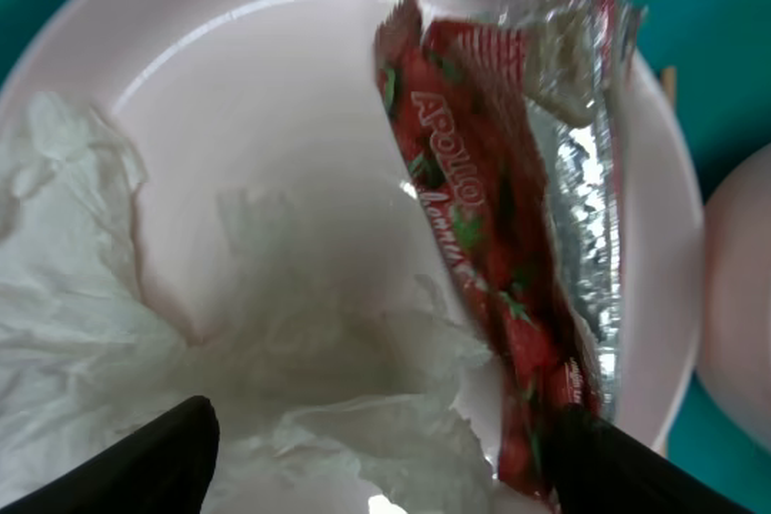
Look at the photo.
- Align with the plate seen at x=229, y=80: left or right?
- Left, I think.
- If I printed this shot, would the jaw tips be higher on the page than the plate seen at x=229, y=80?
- Nope.
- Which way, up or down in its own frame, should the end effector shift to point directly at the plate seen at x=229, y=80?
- The gripper should go up.
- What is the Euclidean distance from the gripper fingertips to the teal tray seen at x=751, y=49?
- Distance is 0.158 metres.
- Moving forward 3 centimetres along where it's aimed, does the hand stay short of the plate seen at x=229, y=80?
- Yep.
